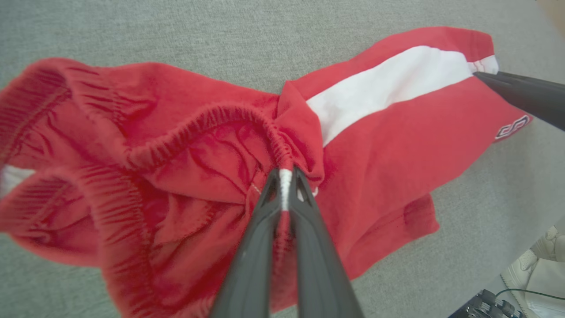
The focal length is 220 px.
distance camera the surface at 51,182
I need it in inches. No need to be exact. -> Around 4 in.
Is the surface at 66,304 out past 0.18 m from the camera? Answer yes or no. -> No.
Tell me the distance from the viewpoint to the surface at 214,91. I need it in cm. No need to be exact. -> I'd estimate 13 cm.
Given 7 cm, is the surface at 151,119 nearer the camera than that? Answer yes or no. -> No.
